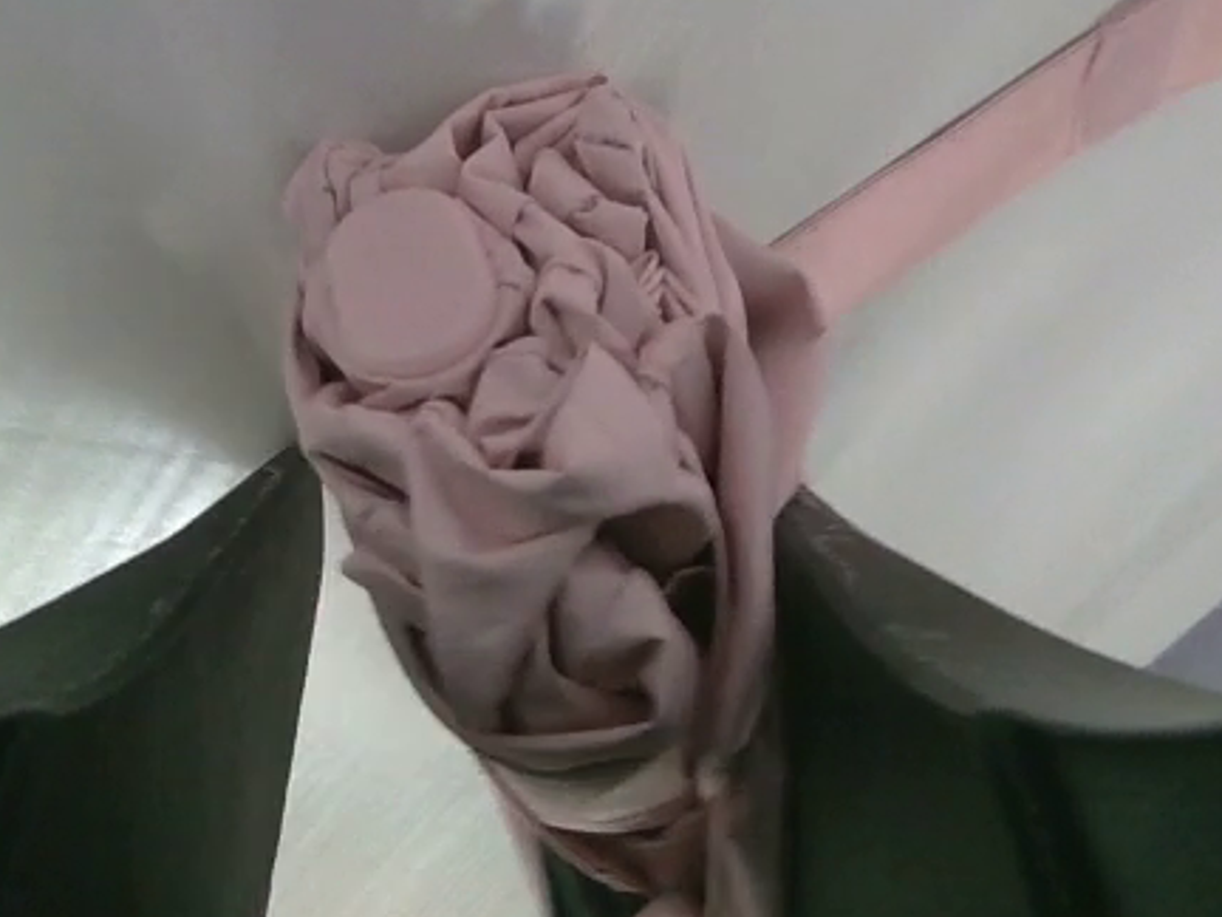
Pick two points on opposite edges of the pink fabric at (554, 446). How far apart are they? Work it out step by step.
Actual span ≈ 8.6 cm
Opposite edges: (554, 80), (554, 847)
Span in the image = 847 − 80 = 767 px
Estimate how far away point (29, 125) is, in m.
0.102
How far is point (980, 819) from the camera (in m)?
0.064
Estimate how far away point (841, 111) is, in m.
0.162
